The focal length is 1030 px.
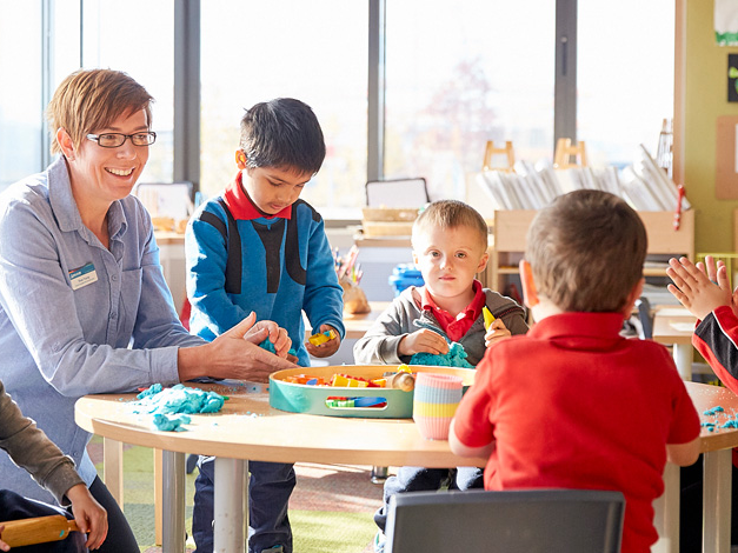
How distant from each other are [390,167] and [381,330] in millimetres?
3950

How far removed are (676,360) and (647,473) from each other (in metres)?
2.05

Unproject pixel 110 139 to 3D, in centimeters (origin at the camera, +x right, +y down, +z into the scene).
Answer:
(-50, -27, 200)

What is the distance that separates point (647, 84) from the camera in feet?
19.3

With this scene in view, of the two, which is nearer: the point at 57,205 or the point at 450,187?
the point at 57,205

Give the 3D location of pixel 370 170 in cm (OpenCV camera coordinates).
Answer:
(1, -63, 609)

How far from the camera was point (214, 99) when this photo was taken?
6.24m

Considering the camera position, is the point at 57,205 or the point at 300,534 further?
the point at 300,534

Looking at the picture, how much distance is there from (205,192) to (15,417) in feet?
15.1

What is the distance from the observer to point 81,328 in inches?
76.4

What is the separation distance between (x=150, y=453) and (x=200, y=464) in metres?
1.93

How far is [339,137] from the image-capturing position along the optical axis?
6136 millimetres

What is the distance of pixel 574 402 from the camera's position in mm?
1275

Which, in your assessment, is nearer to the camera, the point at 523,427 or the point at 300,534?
the point at 523,427

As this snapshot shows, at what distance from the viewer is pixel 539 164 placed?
532 centimetres

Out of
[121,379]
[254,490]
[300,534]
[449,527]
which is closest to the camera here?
[449,527]

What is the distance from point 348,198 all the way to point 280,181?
3.87 metres

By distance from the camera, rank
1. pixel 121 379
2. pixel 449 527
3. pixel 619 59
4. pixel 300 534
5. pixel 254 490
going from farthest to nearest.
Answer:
pixel 619 59
pixel 300 534
pixel 254 490
pixel 121 379
pixel 449 527

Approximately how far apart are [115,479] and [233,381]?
57 centimetres

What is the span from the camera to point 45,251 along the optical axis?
6.24ft

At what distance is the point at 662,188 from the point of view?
16.8 feet

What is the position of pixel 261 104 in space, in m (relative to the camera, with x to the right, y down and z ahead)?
(-0.24, -0.39, 2.30)

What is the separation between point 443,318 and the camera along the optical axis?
7.36 ft
